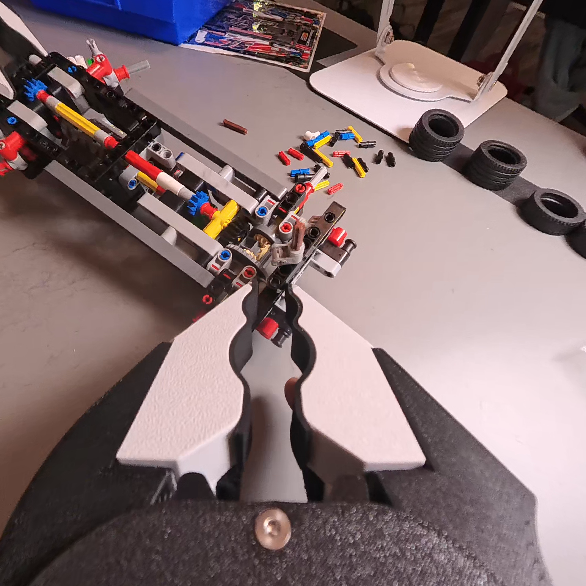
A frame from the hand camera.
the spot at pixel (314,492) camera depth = 5 in
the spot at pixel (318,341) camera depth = 4 in
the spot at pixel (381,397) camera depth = 3 in
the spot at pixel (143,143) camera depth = 7 in
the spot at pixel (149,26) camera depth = 14 in
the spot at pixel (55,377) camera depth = 6 in
